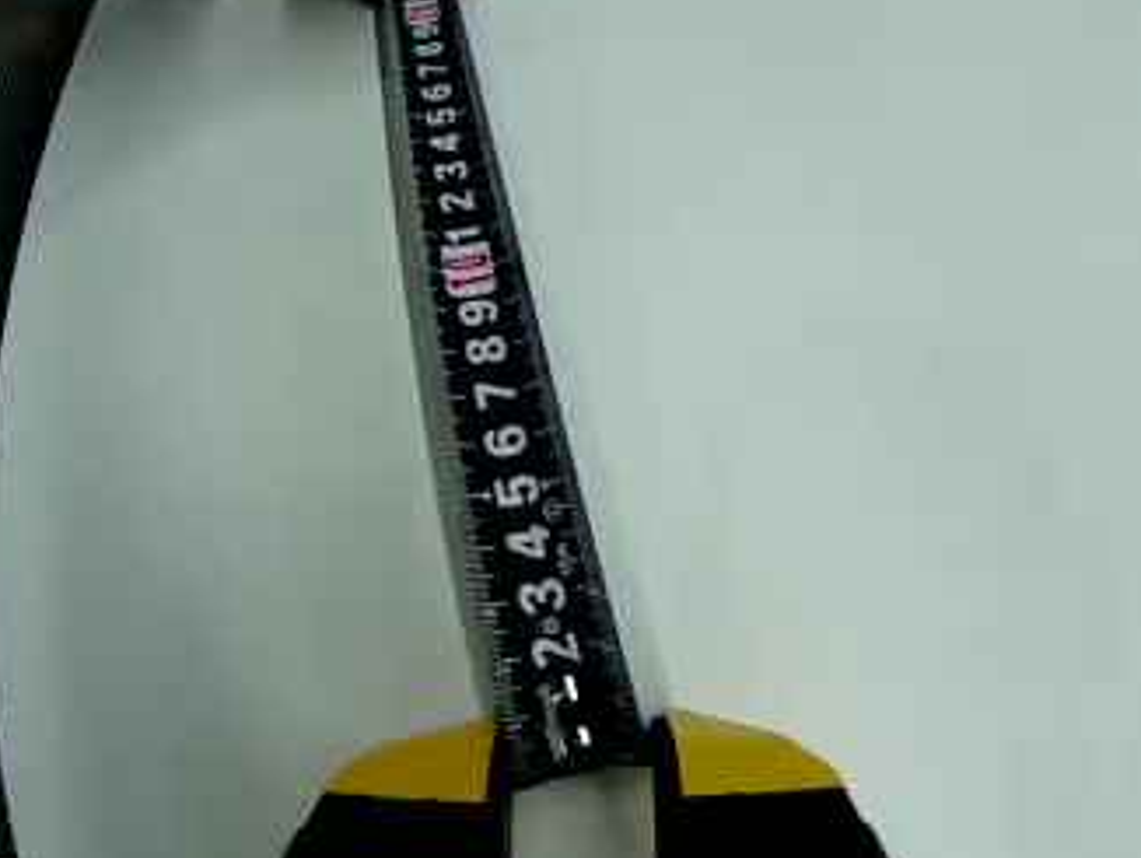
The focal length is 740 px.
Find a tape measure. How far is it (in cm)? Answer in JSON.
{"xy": [544, 625], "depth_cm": 12.2}
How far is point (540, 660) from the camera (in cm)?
11.9
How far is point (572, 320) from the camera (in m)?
0.166
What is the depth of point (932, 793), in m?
0.119
